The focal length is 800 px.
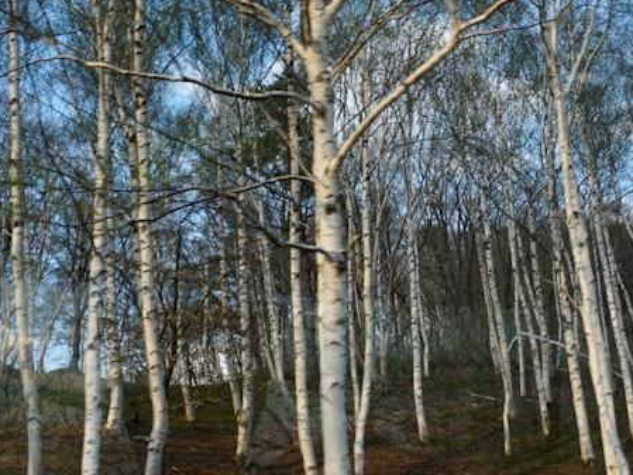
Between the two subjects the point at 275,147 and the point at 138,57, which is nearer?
the point at 138,57

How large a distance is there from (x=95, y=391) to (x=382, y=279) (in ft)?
42.4

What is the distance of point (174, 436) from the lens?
1867 cm

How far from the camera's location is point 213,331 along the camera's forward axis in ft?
51.6

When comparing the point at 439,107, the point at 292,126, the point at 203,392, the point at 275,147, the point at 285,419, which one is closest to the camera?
the point at 292,126

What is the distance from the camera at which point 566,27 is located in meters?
12.5

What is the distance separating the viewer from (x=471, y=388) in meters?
21.3

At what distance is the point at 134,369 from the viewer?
71.0ft

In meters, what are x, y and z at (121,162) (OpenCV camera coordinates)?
(-2.27, -0.88, 9.59)

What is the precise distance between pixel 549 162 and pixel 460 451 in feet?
20.5

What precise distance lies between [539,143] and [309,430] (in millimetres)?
8717

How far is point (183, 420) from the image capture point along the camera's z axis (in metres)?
20.6

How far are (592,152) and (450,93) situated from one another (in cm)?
363

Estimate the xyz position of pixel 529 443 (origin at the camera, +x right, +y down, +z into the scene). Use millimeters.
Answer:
(4337, 4179, 16125)

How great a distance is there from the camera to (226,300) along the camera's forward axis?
16.3 metres

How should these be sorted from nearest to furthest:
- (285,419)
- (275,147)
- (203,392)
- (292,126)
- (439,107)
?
(292,126) < (275,147) < (439,107) < (285,419) < (203,392)

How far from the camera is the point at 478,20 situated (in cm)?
558

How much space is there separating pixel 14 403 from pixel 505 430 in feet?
36.9

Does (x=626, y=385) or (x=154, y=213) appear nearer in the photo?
(x=154, y=213)

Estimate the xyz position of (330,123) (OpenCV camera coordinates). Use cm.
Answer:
(11, -87, 609)

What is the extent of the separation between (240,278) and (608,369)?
734 cm

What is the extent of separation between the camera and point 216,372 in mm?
26822

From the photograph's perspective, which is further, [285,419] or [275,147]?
[285,419]
